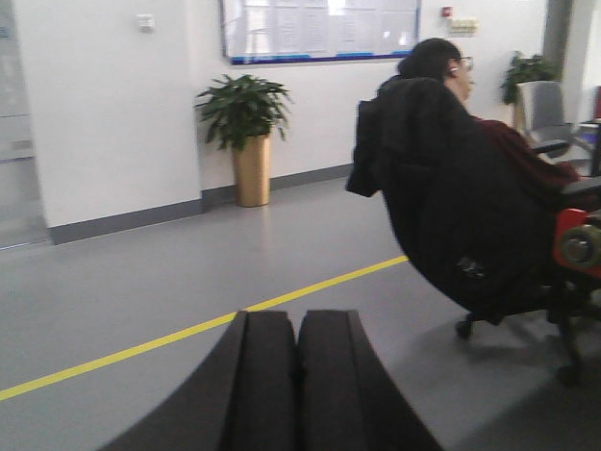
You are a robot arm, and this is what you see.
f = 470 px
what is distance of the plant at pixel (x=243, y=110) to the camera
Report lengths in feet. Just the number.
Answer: 10.7
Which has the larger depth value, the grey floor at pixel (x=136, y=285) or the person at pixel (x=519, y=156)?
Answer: grey floor
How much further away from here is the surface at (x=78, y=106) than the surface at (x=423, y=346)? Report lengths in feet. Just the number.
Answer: 4.2
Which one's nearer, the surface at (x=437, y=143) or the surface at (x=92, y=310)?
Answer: surface at (x=437, y=143)
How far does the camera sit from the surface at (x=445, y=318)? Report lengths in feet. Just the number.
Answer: 6.2
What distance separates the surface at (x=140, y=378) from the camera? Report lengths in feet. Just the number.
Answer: 5.3
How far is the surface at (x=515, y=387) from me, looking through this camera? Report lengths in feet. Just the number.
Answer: 5.0
